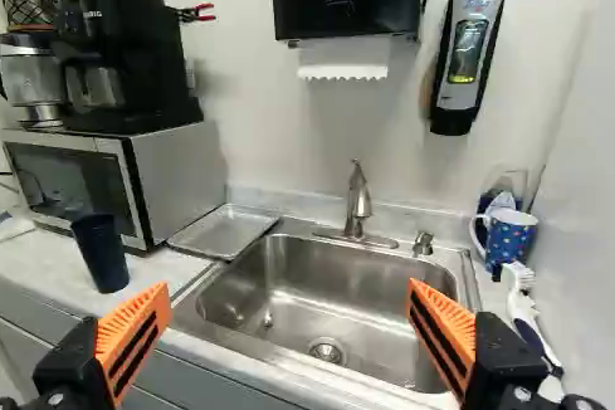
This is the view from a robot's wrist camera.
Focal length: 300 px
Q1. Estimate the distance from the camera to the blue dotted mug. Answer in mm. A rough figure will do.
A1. 644mm

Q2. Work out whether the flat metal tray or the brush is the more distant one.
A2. The flat metal tray

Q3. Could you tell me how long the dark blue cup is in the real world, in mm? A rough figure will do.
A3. 174mm

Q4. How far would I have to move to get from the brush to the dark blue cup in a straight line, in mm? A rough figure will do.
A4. 841mm

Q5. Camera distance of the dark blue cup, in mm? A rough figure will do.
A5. 612mm

